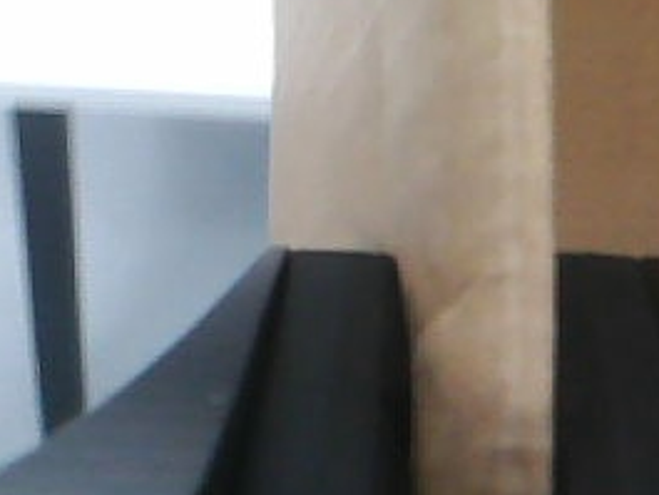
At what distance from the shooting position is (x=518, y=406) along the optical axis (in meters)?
0.084

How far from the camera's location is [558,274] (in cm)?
10.1

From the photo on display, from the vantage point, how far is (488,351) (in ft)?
0.282

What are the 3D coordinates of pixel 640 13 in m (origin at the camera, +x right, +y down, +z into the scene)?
(0.091, -0.068, 0.347)

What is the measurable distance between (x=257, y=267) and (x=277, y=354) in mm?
15

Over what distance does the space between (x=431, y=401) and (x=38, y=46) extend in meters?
0.468

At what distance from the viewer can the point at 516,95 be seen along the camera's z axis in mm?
86

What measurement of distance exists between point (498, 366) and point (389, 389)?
0.011m

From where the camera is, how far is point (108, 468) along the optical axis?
78 millimetres

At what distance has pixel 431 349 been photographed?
94 mm

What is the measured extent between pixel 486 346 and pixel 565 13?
0.275 meters

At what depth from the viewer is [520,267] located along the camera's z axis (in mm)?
85

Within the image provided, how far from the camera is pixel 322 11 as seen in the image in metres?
0.177

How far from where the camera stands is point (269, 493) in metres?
0.083

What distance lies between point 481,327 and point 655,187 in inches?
10.32

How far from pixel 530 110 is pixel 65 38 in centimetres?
47.1

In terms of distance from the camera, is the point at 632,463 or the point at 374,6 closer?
the point at 632,463

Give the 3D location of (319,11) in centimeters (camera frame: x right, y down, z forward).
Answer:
(-0.2, -3.5, 18.1)

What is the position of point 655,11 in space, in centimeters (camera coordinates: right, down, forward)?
(9.6, -6.9, 34.8)
